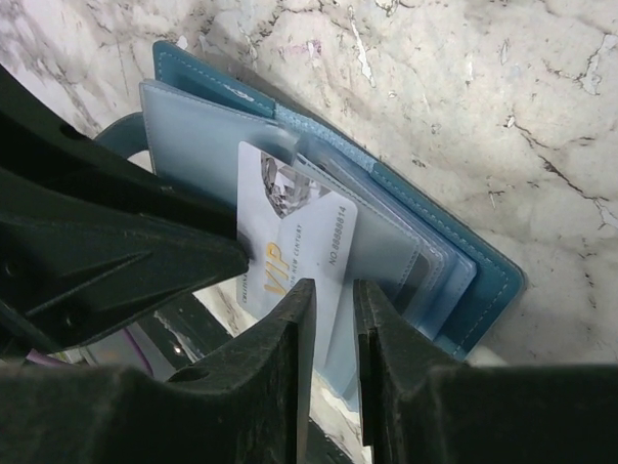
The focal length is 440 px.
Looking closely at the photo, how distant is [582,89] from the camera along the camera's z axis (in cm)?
9.0

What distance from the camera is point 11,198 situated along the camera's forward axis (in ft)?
0.500

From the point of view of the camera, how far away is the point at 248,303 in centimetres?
20.6

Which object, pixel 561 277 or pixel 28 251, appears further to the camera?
pixel 28 251

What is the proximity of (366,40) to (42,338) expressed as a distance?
160 millimetres

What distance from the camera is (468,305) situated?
0.427 ft

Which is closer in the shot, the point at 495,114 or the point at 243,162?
the point at 495,114

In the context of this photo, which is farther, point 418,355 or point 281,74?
point 281,74

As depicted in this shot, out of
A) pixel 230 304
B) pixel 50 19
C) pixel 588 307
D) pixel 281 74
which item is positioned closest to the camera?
pixel 588 307

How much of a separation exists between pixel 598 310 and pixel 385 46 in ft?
0.299

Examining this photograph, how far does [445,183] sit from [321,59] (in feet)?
0.192

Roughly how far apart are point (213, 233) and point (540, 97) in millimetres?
139

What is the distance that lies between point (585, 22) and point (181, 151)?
5.81 inches

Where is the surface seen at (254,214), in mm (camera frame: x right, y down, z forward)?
(-20, -7, 173)

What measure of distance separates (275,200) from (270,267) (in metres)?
0.031

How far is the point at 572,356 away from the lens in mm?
113

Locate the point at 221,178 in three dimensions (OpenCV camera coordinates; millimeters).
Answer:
(-35, -21, 183)

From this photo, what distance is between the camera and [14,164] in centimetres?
17.9

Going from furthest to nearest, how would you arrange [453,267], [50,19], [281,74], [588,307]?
[50,19] > [281,74] > [453,267] > [588,307]

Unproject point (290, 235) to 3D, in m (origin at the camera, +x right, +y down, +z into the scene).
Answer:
(-0.006, 0.001, 0.164)

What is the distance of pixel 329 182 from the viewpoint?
146 mm

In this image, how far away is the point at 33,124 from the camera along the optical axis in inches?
6.91

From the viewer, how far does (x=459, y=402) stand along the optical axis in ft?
0.102
